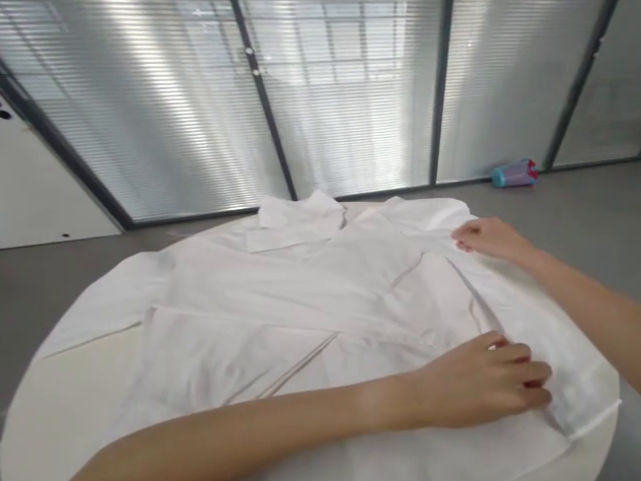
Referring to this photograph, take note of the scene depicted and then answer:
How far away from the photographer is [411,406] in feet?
0.794

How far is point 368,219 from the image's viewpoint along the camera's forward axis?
68.3cm

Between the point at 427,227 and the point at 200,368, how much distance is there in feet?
1.581

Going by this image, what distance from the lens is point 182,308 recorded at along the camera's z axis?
0.536 meters

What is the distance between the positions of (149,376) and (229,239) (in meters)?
0.352

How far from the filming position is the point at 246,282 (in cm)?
56.6

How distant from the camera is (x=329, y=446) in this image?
0.288 metres

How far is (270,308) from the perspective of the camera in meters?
0.499

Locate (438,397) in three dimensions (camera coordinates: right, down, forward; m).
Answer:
(0.093, 0.165, 0.238)

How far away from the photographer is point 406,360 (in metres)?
0.375

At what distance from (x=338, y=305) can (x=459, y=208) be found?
0.403m

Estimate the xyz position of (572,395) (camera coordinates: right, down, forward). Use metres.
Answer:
(0.277, 0.227, 0.306)

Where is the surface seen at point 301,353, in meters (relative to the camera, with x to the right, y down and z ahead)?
(-0.022, 0.191, 0.416)

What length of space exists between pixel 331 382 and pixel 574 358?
29.6 cm

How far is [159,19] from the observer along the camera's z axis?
129.18 inches

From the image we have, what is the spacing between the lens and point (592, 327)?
10.59 inches
